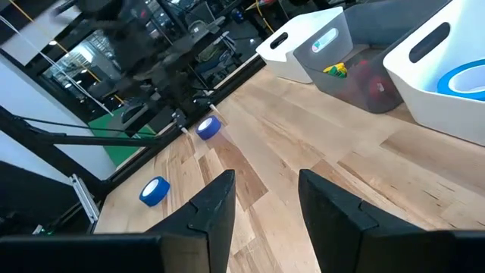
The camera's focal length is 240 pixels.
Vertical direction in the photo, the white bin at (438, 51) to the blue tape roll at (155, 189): down.
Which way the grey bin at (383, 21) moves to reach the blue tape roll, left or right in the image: left.
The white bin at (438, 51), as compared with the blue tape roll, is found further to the right in the image.
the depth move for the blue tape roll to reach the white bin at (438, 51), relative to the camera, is closer
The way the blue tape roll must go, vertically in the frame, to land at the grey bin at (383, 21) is up.
